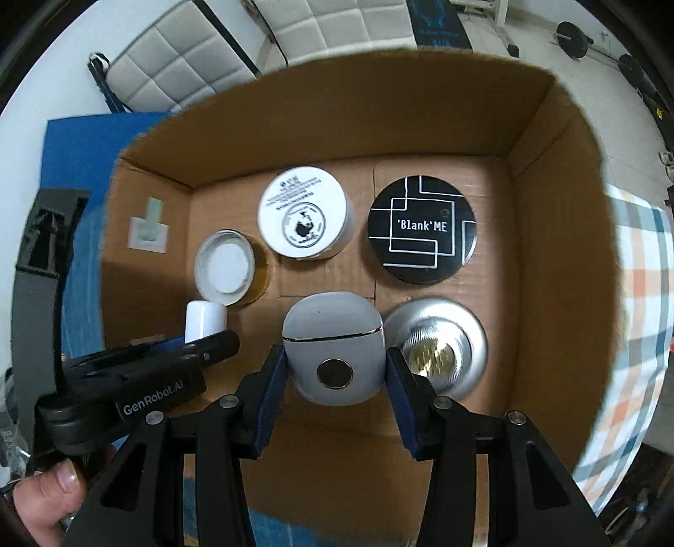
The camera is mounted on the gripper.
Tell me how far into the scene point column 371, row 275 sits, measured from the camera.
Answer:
19.4 cm.
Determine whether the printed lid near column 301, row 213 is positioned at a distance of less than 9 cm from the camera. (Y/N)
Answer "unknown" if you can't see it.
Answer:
N.
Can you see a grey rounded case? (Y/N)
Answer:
Y.
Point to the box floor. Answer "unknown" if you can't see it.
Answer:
column 337, row 421
